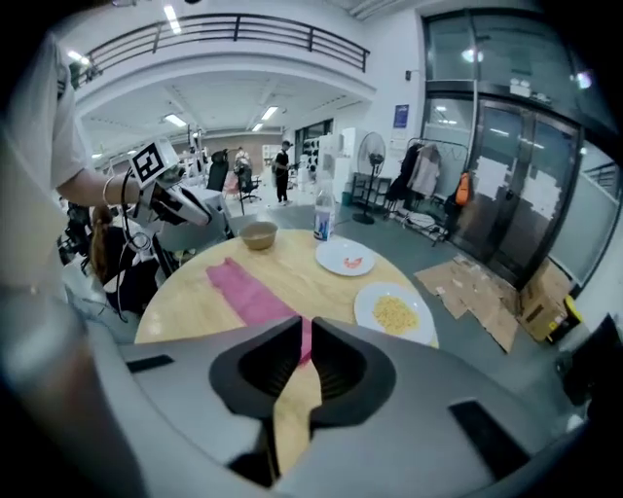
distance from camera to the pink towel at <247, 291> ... 28 cm
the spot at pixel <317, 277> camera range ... 32 cm
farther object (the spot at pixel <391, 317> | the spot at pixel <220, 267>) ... the spot at pixel <220, 267>
